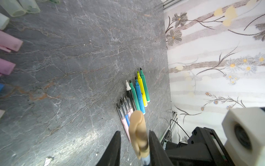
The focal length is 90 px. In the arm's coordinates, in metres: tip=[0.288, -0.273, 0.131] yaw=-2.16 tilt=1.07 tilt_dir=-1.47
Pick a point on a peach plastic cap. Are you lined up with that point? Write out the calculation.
Peach plastic cap: pixel (137, 129)
Where the gripper would land if it went straight down: (78, 118)
Error right in the picture ~ -0.018 m, ignoring height (the point only appears right of the landing spot because of the viewpoint)
Error up in the picture ~ 0.013 m, ignoring height (the point only appears below the landing spot because of the viewpoint)
Picture right, in the arm's axes = (cos(yaw), sin(yaw)) = (cos(-2.16), sin(-2.16)) = (-0.556, -0.831)
Picture up, in the arm's axes = (-sin(yaw), cos(yaw)) = (0.831, -0.556)
Move = error right * picture right + error up * picture up = -0.018 * (-0.556, -0.831) + 0.013 * (0.831, -0.556) = (0.021, 0.008) m
New position = tip + move = (0.288, -0.273) + (0.021, 0.008) = (0.309, -0.265) m
Length of the move = sqrt(0.021**2 + 0.008**2) = 0.022 m
Lined up (within 0.02 m)? 0.022 >= 0.02, so no
